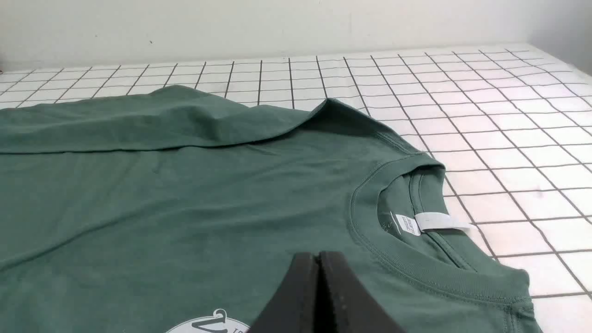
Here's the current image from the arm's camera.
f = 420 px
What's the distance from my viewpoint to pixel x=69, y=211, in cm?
~37.8 cm
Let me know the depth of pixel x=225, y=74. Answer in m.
~0.670 m
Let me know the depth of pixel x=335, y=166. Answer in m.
~0.435 m
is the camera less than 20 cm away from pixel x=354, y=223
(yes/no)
No
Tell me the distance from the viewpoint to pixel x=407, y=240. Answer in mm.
~334 mm
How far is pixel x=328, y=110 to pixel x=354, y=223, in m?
~0.173 m
